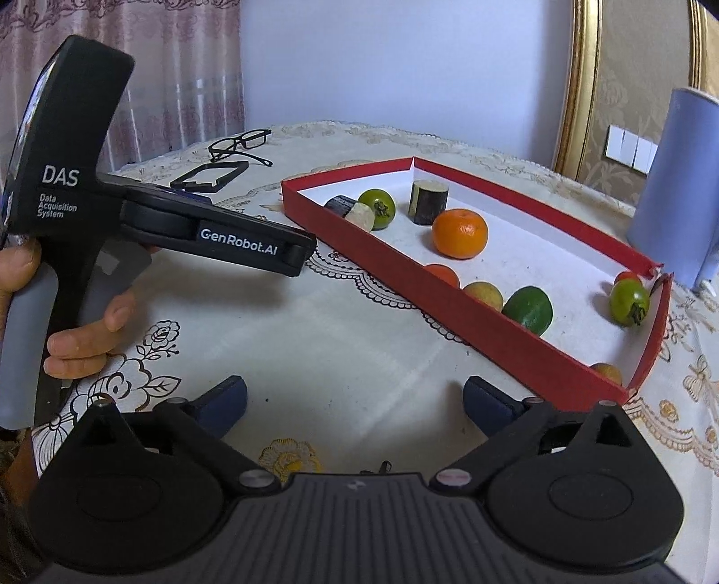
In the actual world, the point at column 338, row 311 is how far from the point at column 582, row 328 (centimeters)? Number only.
16.7
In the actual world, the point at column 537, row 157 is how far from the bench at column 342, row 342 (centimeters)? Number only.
93.8
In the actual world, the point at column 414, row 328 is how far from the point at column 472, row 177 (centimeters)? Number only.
23.0
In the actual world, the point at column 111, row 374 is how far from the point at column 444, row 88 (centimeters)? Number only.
104.7
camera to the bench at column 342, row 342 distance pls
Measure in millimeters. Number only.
183
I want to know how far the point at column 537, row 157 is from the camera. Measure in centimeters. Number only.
81.6
